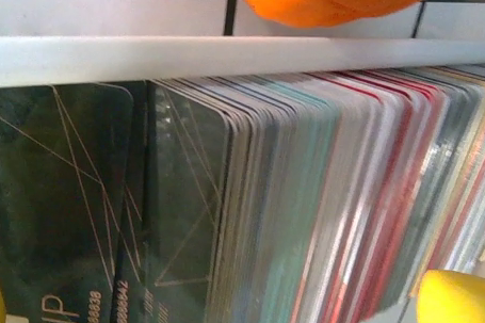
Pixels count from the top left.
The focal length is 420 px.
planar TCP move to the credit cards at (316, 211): Right by 0.026 meters; up by 0.013 meters.
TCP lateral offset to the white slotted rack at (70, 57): Left by 0.024 meters.
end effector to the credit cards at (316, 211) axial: 0.013 meters.
